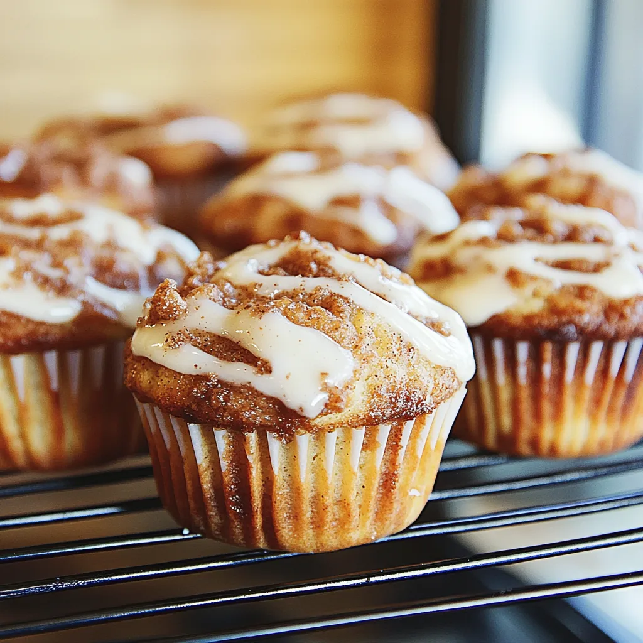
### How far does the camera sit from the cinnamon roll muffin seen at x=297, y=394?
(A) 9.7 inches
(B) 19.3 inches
A

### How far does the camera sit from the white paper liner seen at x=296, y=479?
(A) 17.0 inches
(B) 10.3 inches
B

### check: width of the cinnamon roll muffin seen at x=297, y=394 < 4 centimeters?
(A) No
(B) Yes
A

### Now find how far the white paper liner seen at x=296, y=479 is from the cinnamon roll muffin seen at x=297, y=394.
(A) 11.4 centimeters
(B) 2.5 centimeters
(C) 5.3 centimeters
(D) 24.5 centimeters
B

